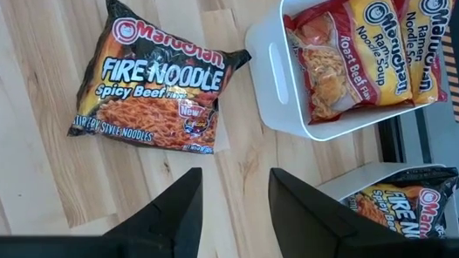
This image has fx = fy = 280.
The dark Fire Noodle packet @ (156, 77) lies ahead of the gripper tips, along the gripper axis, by 14.2 centimetres.
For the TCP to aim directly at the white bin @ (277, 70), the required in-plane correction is 5.3 centimetres right and 1.7 centimetres up.
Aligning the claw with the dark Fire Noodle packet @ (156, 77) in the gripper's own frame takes 5.6 centimetres left and 1.6 centimetres up.
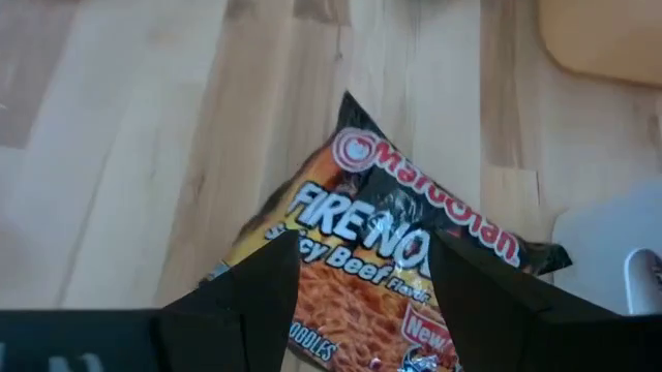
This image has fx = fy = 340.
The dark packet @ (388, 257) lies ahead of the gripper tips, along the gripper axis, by 2.6 centimetres.
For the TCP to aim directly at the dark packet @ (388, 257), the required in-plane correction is 1.2 centimetres right and 2.1 centimetres down.
